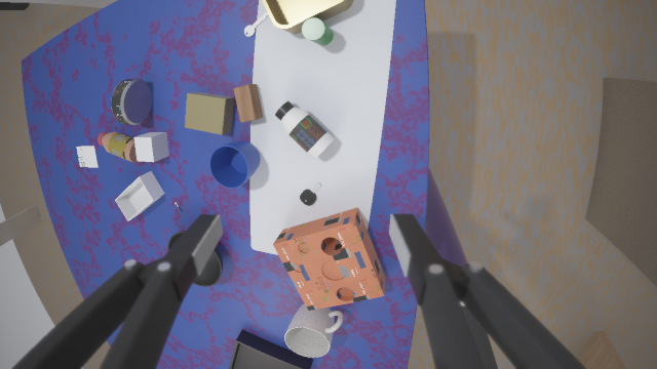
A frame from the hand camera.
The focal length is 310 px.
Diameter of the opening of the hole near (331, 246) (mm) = 33 millimeters
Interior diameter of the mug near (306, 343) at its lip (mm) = 85 millimeters
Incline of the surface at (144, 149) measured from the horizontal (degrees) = 0°
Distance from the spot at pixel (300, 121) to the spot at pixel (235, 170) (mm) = 163 millimeters
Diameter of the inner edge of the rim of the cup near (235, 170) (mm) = 66 millimeters
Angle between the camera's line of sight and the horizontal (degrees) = 68°
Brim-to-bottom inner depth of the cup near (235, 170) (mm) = 57 millimeters
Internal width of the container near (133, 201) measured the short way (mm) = 52 millimeters
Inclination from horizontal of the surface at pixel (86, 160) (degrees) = 0°
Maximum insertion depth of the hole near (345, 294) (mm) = 13 millimeters
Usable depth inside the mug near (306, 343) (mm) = 77 millimeters
